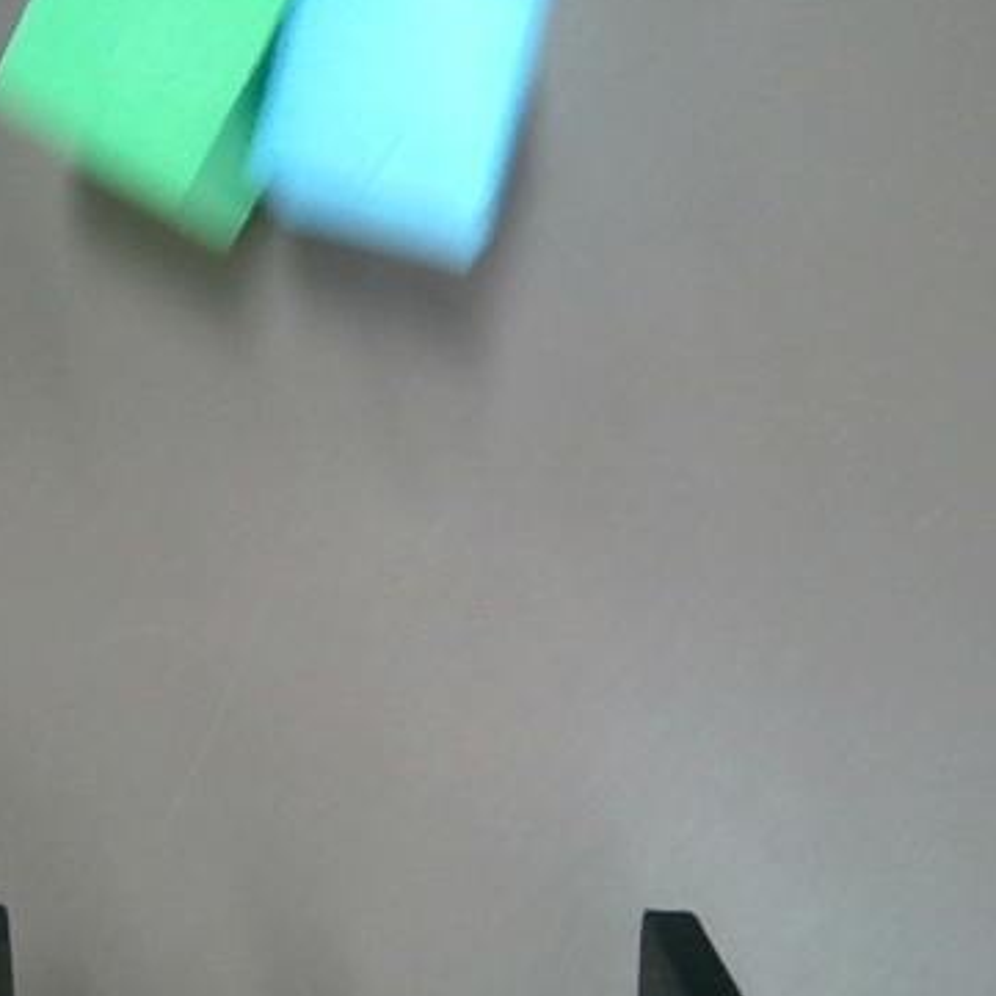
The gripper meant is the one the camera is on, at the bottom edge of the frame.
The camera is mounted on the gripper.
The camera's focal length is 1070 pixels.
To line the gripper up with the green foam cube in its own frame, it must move 0.182 m up.
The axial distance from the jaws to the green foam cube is 0.126 m.
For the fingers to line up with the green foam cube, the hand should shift 0.054 m to the left.
